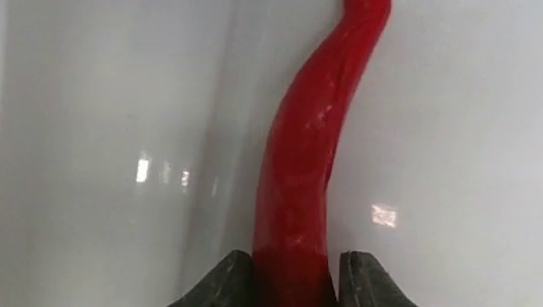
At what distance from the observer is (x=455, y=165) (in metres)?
0.148

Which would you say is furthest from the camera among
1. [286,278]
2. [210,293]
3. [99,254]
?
[99,254]

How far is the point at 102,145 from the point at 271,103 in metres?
0.041

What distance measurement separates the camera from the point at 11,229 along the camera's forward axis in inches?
6.12

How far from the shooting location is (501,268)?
0.156 m

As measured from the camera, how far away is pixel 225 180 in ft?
0.493

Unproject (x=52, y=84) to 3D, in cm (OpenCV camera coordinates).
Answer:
(-5.0, -1.6, 14.5)

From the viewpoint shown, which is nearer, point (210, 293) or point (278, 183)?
point (210, 293)

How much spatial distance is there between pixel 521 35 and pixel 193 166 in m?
0.084

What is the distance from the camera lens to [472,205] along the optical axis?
15.1 centimetres

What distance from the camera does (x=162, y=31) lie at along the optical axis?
0.141 metres

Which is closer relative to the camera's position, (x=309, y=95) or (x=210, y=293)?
(x=210, y=293)

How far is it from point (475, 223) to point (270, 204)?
5.7 centimetres

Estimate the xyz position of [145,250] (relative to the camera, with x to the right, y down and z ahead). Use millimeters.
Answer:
(-31, 25, 156)

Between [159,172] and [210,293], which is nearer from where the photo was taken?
[210,293]

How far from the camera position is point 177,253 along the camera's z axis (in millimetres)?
156

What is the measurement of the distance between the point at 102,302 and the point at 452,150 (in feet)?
0.322

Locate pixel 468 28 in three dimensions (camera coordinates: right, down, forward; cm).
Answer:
(4.6, -2.9, 13.9)

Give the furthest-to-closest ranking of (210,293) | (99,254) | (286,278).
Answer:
(99,254) > (286,278) > (210,293)

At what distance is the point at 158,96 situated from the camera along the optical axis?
14.5cm

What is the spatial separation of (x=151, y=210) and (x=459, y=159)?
0.078 m

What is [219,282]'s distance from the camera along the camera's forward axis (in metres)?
0.117
